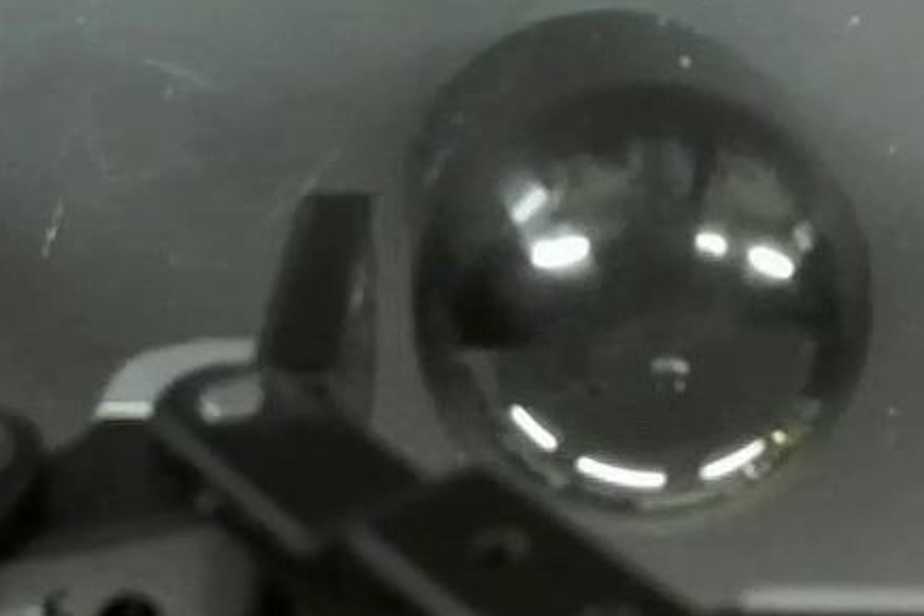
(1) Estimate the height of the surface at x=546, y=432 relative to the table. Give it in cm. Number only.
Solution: 4.6
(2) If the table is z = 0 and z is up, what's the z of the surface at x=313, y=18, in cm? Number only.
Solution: 0.0
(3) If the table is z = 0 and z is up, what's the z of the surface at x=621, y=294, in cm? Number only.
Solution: 4.7
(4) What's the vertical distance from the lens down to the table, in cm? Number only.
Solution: 19.8
